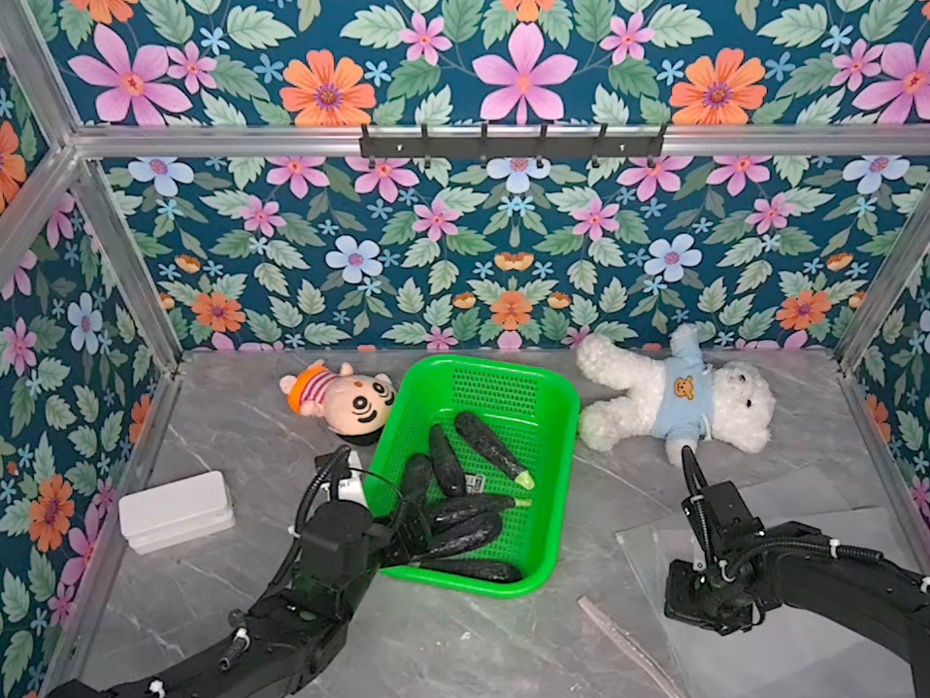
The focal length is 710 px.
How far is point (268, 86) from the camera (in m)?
0.905
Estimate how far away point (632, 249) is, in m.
1.106
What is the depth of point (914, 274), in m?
1.094
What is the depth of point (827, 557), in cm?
61.5
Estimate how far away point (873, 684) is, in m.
0.874
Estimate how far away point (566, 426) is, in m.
1.019
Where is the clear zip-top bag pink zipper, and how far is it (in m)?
(678, 692), 0.861 m
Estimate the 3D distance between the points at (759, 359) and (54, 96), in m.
1.122
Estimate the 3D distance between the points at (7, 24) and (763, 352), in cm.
117.9
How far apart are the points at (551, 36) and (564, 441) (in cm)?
51.1
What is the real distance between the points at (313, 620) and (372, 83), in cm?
66.1
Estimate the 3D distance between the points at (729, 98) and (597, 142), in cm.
17.7
